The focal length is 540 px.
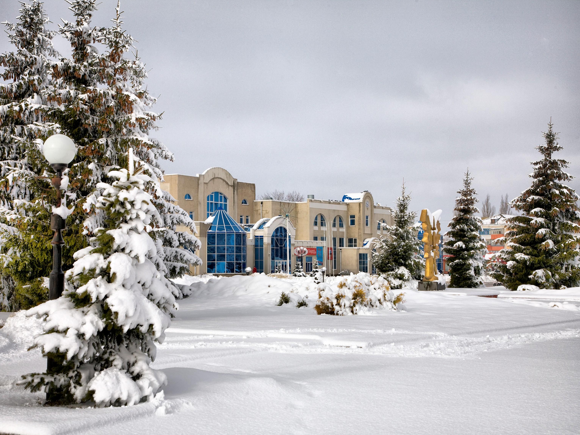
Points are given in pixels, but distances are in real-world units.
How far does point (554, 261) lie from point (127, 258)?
2979cm

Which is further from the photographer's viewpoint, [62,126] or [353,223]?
[353,223]

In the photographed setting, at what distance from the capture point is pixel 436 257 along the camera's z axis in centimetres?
2972

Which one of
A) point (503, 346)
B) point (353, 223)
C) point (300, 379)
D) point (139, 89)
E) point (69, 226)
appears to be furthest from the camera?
point (353, 223)

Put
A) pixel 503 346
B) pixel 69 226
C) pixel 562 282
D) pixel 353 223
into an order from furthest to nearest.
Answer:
pixel 353 223 > pixel 562 282 > pixel 69 226 > pixel 503 346

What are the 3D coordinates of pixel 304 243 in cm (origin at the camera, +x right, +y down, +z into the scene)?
(166, 311, 6375)

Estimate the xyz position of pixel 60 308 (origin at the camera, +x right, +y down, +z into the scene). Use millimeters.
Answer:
(-2296, 909, 5433)

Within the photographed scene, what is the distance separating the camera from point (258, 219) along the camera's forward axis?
223 ft

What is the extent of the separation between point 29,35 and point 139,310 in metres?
15.9

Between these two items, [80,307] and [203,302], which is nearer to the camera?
[80,307]

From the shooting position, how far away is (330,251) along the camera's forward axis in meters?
52.6

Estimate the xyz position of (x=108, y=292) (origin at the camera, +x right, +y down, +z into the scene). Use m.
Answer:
(-1.81, 0.75, 5.41)

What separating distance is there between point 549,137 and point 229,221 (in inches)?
1136

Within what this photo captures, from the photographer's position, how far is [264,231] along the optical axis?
186 feet

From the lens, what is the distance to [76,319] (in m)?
5.23

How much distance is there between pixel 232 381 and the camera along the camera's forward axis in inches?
244

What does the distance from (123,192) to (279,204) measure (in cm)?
6271

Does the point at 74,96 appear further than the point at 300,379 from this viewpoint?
Yes

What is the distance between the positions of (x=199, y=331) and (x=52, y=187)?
6.36 m

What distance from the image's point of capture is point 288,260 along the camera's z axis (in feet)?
185

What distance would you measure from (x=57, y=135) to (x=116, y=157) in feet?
24.9

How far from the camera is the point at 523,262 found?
30837 millimetres

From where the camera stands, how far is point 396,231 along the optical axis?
34606 mm
